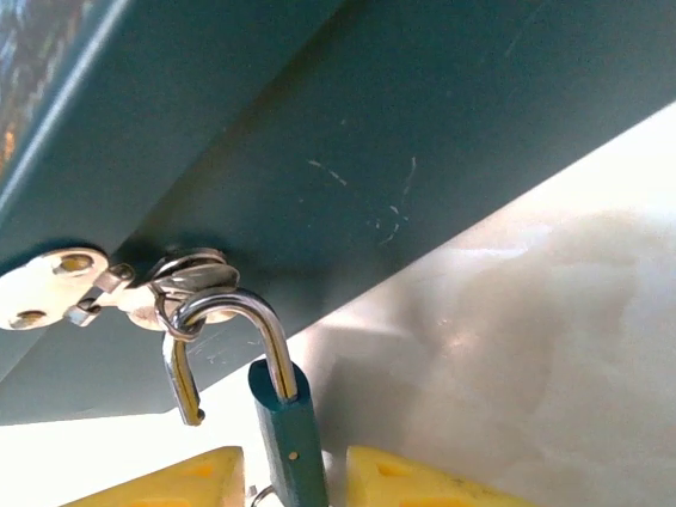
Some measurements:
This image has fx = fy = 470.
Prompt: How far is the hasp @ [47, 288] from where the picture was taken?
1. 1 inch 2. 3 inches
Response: 2

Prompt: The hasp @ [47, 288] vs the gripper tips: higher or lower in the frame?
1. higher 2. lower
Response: 1

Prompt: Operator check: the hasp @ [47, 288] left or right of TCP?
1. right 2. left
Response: 2

